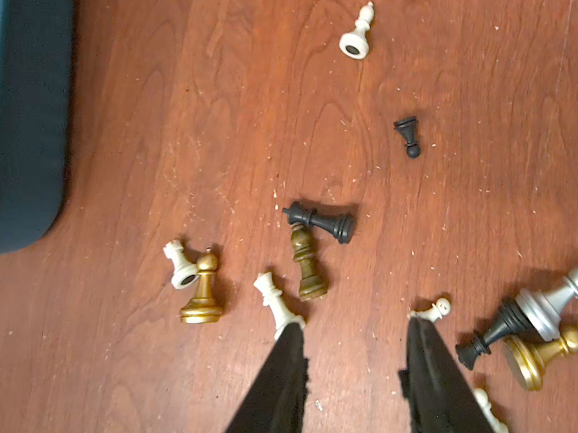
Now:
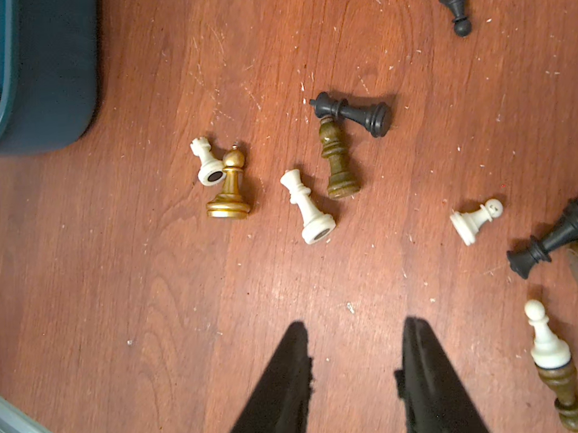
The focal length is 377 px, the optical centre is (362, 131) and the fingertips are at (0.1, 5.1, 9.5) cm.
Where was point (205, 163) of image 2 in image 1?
[179, 267]
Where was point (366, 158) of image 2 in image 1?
[333, 260]
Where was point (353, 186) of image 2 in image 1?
[322, 289]
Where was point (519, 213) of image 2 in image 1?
[463, 309]
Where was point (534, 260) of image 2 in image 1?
[477, 353]
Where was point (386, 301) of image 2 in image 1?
[352, 396]
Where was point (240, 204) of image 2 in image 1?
[213, 309]
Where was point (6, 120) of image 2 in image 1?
out of view
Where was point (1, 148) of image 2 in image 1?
out of view
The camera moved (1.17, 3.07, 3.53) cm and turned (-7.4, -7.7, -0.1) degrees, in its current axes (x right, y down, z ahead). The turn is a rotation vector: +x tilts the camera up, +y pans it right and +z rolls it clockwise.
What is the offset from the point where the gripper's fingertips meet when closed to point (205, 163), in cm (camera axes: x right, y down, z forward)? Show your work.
Match in image 1: (179, 267)
Lens distortion: small, but non-square pixels can throw off triangulation
Depth ≈ 23.5 cm
Right of the camera = (x − centre x) × depth ÷ focal length = (205 − 362) × 23.5 ÷ 377 = -9.8 cm
Down from the camera = (y − centre y) × depth ÷ focal length = (163 − 131) × 23.5 ÷ 377 = 2.0 cm
Offset = (right, down, depth) − fingertips = (-9.8, 2.0, 23.5) − (0.1, 5.1, 9.5) = (-9.9, -3.1, 14.0) cm
Between the fingers? no
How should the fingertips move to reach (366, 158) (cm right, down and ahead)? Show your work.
Match in image 1: (333, 260)
Lens distortion: small, but non-square pixels can throw off triangulation
Depth ≈ 20.9 cm
Right of the camera = (x − centre x) × depth ÷ focal length = (366 − 362) × 20.9 ÷ 377 = 0.2 cm
Down from the camera = (y − centre y) × depth ÷ focal length = (158 − 131) × 20.9 ÷ 377 = 1.5 cm
Offset = (right, down, depth) − fingertips = (0.2, 1.5, 20.9) − (0.1, 5.1, 9.5) = (0.1, -3.6, 11.4) cm
Between the fingers? no
